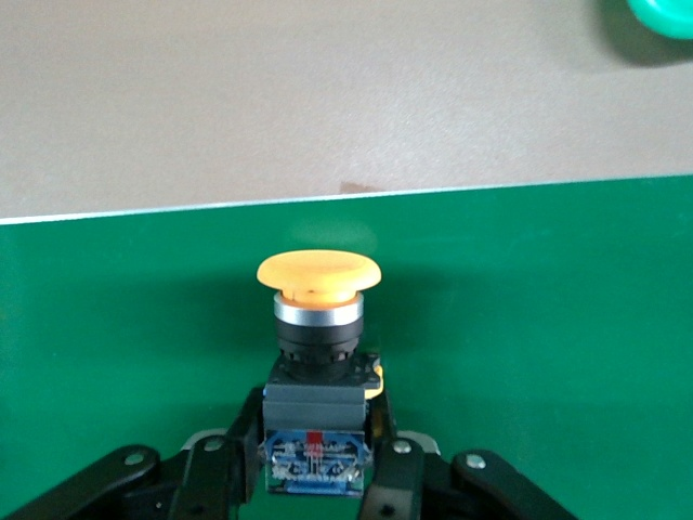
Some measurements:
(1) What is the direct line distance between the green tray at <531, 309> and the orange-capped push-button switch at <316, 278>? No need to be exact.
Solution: 3 inches.
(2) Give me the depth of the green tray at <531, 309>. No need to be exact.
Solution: 6 inches.
